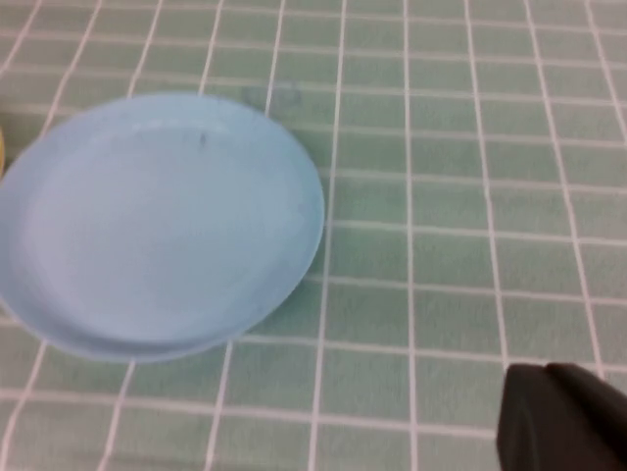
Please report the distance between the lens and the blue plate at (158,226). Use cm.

36.1 centimetres.

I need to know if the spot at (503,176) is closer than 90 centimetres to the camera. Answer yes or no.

yes

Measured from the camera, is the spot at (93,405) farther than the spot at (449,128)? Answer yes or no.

no

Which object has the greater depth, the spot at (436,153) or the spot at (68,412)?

I think the spot at (436,153).

